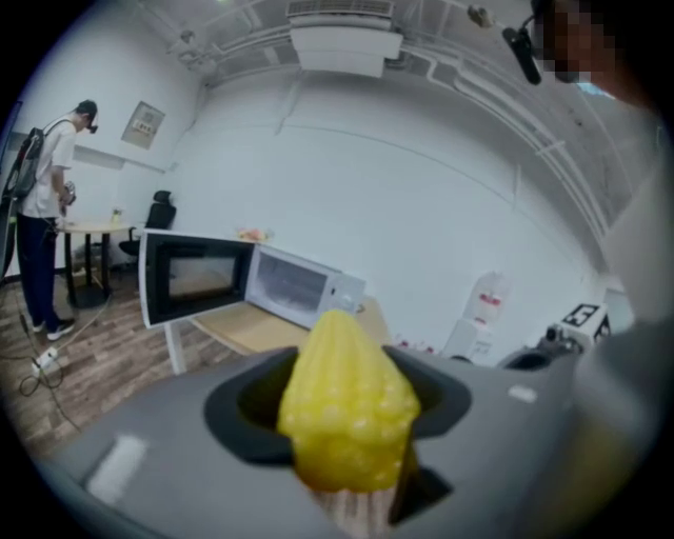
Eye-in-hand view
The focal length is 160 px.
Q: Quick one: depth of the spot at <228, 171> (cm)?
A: Around 136.6 cm.
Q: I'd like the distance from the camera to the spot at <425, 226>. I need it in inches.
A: The depth is 48.7 in.
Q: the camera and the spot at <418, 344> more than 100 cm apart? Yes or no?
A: yes
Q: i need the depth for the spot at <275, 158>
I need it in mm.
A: About 1308 mm.
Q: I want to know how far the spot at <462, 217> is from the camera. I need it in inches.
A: That's 46.8 in.
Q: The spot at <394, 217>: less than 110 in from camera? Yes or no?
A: yes
